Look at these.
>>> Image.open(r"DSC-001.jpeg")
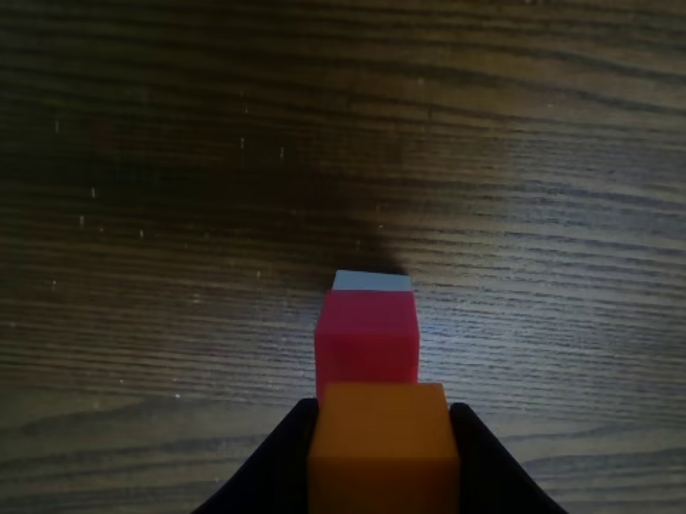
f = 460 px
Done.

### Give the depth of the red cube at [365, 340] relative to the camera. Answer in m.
0.115 m

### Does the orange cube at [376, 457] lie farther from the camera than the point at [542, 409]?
no

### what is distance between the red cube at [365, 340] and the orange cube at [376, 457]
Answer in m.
0.039 m

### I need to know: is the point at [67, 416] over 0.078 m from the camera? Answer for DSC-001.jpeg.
yes

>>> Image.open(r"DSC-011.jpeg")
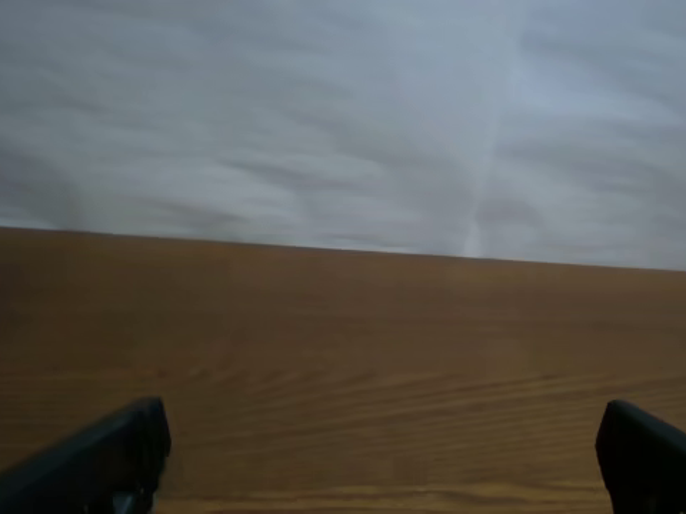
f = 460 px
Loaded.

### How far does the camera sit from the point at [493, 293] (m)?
0.601 m

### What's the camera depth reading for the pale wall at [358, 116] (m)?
0.596 m

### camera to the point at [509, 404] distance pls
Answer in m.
0.407 m

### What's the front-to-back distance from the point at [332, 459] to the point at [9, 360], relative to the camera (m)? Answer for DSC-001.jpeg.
0.104 m

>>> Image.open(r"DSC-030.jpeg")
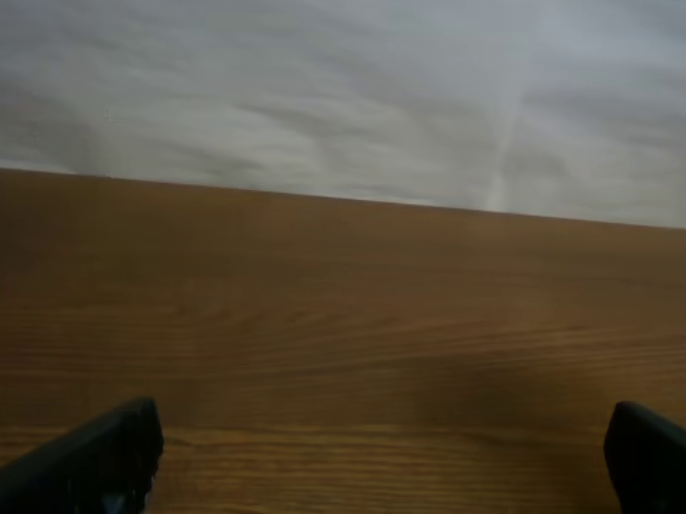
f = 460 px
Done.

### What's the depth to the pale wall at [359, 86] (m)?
0.584 m

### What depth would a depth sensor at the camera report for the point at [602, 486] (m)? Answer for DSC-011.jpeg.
0.332 m

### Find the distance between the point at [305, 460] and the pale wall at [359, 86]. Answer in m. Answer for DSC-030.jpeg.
0.453 m

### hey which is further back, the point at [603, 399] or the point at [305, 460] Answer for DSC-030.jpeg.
the point at [603, 399]

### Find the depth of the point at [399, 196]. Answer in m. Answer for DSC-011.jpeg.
0.648 m

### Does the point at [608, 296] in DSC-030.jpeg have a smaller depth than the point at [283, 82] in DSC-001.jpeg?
no

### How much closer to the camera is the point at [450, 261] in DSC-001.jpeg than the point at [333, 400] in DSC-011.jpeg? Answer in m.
0.238 m

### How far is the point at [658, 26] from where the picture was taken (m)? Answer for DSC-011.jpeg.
0.559 m

